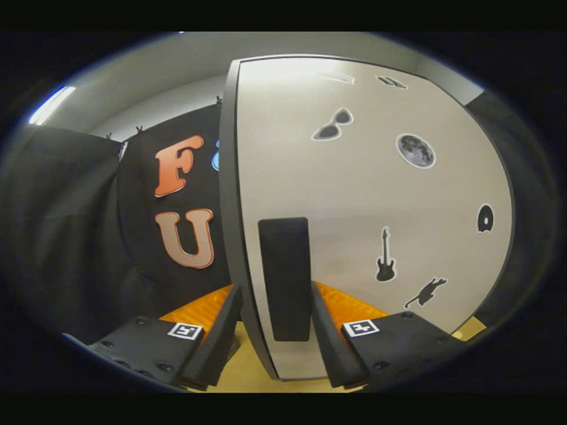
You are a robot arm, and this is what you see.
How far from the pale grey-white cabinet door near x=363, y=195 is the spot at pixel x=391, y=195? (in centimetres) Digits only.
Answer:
2.5
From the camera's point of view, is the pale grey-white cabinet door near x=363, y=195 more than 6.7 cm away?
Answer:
yes
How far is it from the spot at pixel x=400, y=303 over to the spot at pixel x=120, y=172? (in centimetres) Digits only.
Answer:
140.0
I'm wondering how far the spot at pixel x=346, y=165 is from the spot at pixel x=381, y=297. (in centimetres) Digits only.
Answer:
13.8
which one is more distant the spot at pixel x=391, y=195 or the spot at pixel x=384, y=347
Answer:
spot at pixel x=391, y=195
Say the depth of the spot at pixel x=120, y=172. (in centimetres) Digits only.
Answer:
86.5
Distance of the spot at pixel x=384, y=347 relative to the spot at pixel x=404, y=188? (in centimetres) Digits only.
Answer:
13.8
